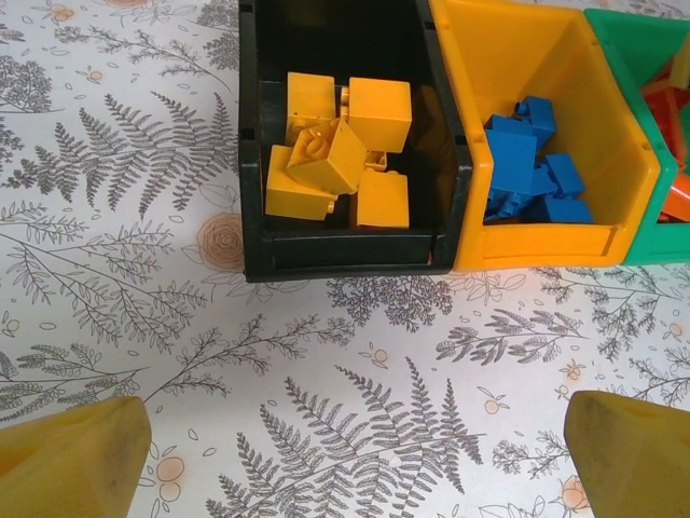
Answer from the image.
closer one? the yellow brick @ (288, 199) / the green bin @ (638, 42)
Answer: the yellow brick
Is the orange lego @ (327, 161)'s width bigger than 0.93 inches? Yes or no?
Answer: yes
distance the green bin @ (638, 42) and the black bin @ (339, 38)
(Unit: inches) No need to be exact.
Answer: 9 inches
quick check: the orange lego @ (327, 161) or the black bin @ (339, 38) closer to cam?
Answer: the orange lego
